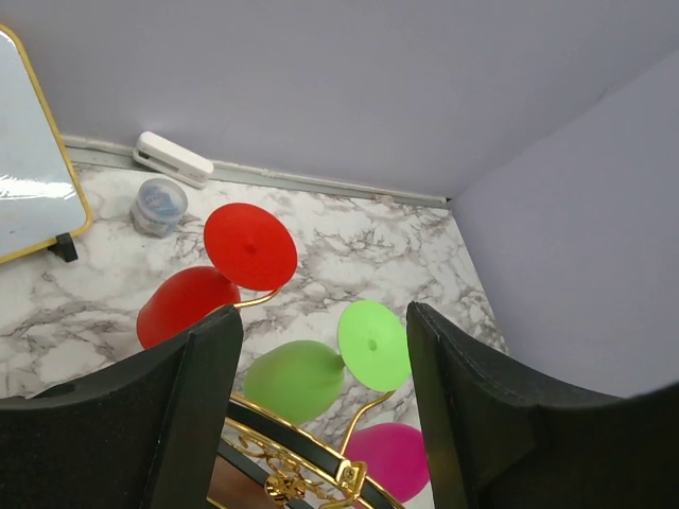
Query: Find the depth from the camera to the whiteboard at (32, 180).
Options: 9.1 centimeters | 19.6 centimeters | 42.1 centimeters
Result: 42.1 centimeters
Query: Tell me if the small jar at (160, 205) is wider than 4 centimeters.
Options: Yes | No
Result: Yes
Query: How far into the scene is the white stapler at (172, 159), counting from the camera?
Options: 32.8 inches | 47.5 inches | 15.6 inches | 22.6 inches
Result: 22.6 inches
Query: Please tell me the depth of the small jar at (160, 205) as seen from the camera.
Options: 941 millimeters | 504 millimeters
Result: 504 millimeters
